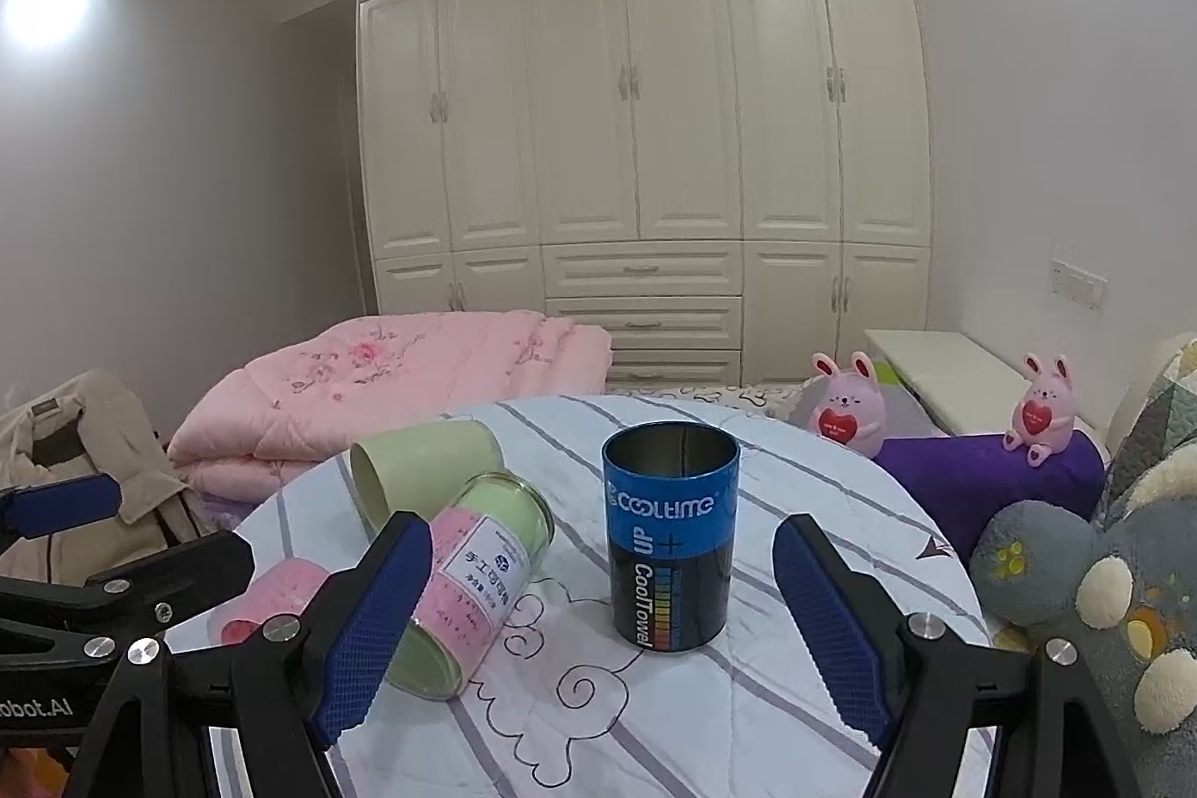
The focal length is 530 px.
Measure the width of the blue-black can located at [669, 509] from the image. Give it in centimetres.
5.9 cm
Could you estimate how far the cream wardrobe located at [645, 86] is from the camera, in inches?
70.1 in
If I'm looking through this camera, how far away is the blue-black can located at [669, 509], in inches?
8.7 in
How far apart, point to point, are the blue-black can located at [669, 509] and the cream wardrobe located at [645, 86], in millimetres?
1961 mm
